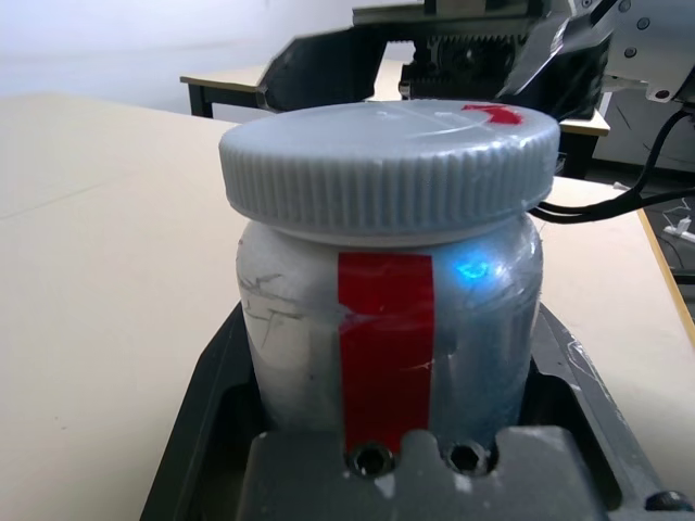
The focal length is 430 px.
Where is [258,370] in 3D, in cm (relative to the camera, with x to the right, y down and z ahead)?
(-1.7, 2.0, 8.0)

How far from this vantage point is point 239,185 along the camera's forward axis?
0.07m

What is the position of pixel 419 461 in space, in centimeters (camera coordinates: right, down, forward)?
(1.0, 2.8, 6.0)

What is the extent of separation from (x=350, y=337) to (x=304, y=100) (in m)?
0.13

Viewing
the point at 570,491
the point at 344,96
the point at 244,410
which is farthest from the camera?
the point at 344,96

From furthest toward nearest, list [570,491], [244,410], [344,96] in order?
[344,96]
[244,410]
[570,491]

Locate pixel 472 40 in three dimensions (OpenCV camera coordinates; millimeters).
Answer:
(53, -96, 182)

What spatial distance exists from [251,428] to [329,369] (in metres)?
0.03

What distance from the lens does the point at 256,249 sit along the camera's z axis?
0.07 metres

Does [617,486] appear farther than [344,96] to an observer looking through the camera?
No

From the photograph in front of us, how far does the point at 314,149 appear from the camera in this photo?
6.1 cm

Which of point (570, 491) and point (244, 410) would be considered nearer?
point (570, 491)

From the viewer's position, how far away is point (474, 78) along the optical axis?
18.6cm

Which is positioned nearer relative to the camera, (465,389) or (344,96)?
(465,389)

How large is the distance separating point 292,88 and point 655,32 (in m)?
0.19

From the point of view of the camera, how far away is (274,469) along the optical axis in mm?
61

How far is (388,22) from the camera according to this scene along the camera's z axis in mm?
183

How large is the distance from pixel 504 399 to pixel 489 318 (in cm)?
1.9

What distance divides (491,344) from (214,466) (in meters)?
0.05

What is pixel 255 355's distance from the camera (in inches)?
3.15

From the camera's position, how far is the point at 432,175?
5.8 cm

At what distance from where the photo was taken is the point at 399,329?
0.07 meters
